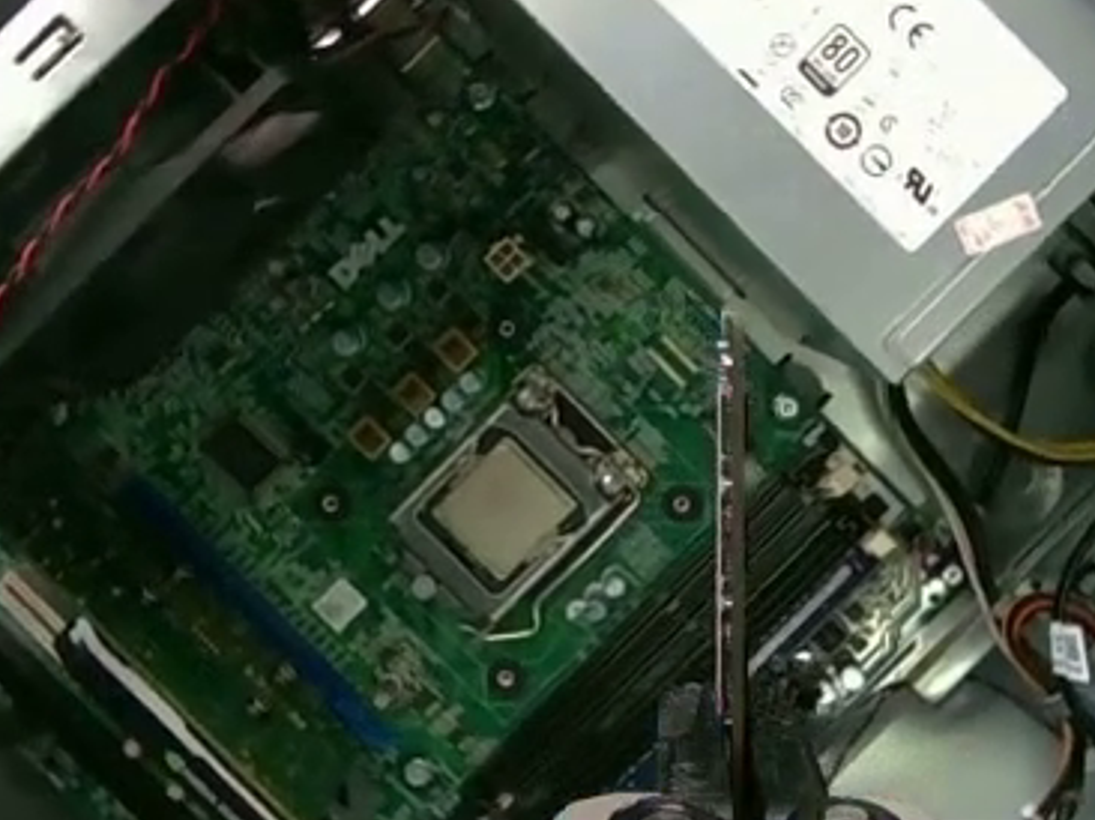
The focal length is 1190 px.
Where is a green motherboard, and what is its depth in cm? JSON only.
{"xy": [405, 477], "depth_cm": 35.7}
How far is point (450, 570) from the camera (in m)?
0.353
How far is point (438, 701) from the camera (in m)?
0.358
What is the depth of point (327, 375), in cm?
35.7
